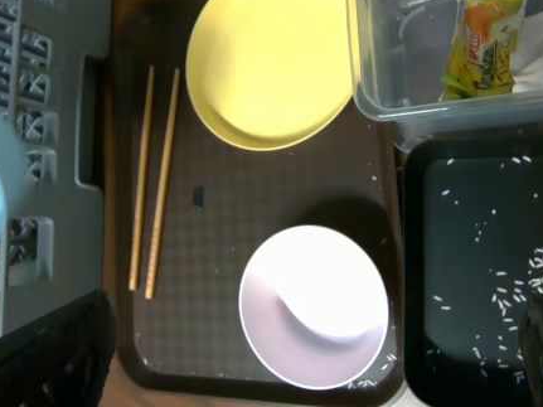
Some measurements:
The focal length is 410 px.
> What's the horizontal offset of the yellow plate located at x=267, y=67 from the tool tip in this view?
a. right by 45 mm
b. left by 45 mm
b.
> Is the white bowl located at x=311, y=299 inside 200 mm of the manipulator's finger tips?
a. Yes
b. No
b.
> Up or down, and how much, to bring the fingers in line with the yellow plate in the wrist camera picture? Roughly is fine.
Up by 6 mm.
> how far ahead of the gripper tips is the yellow plate along its axis
a. 525 mm
b. 202 mm
c. 846 mm
d. 326 mm
d.
